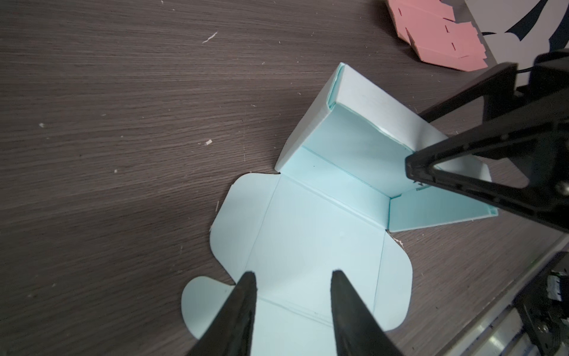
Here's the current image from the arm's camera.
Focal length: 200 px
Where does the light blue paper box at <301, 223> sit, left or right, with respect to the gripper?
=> I'm going with right.
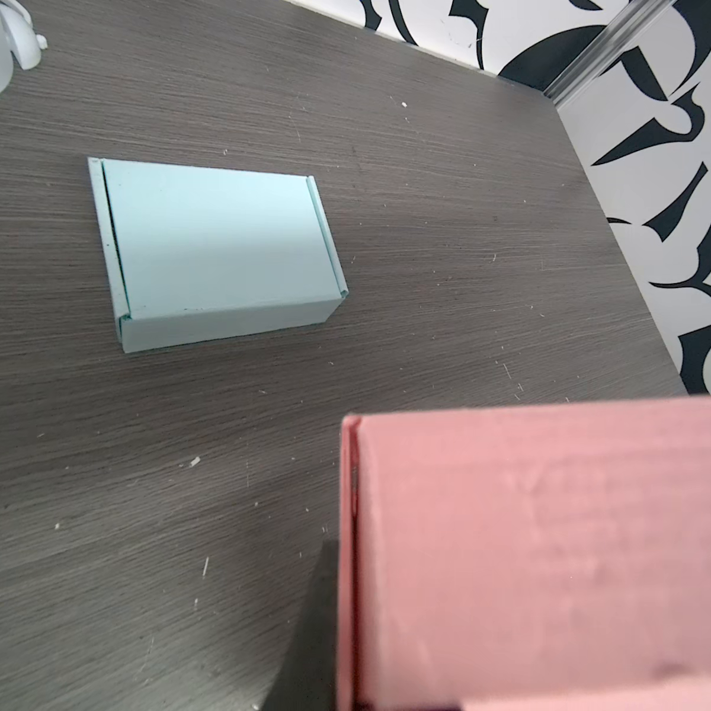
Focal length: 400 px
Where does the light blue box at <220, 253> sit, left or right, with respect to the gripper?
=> I'm going with left.
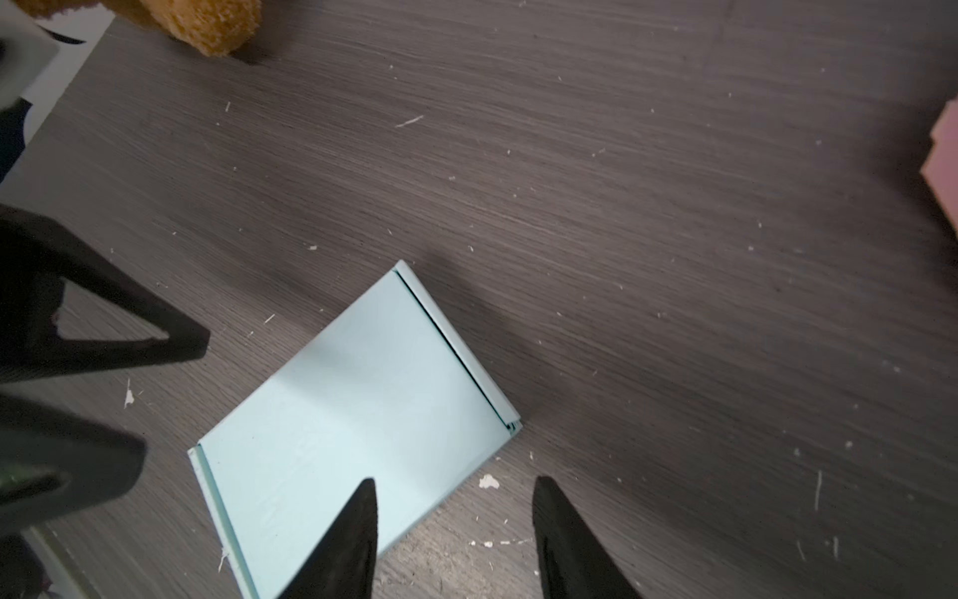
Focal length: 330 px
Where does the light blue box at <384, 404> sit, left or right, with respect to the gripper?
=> I'm going with left.
